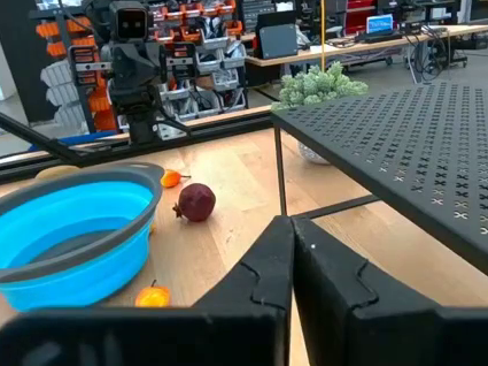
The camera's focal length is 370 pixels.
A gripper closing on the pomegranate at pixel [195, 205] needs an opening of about 0.039 m.
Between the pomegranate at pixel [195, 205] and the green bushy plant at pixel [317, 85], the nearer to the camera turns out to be the pomegranate.
